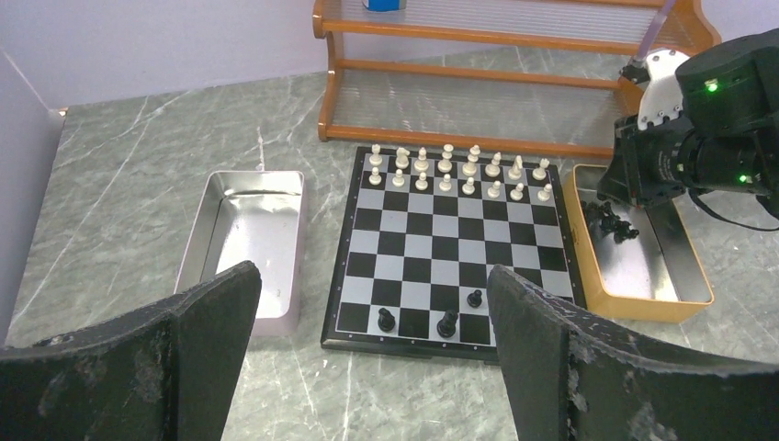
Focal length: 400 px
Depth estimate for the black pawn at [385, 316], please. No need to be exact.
Around 400 millimetres

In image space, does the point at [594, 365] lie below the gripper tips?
Yes

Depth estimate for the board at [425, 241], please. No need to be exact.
Around 473 millimetres

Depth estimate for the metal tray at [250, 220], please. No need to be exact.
Around 502 millimetres

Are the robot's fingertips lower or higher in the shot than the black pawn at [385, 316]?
Higher

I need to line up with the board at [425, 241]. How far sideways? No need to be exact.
48 millimetres right

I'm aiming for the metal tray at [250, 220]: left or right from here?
Left

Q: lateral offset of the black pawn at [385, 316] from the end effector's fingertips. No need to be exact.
2 millimetres right

